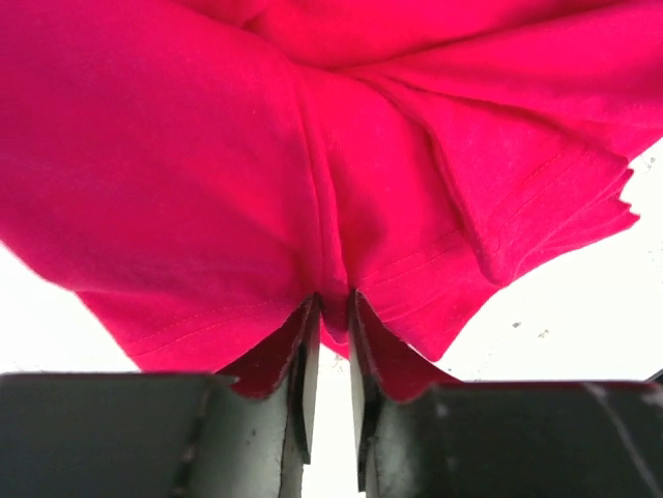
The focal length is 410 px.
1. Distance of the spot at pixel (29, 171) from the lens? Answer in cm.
approximately 10.5 cm
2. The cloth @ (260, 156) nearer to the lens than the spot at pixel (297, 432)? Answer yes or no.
no
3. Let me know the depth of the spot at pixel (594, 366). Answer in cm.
approximately 27.2 cm
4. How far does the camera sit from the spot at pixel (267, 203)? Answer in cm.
approximately 12.5 cm
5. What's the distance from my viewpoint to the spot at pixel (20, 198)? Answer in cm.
approximately 10.9 cm
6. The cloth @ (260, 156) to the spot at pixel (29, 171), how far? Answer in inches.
approximately 2.4 in
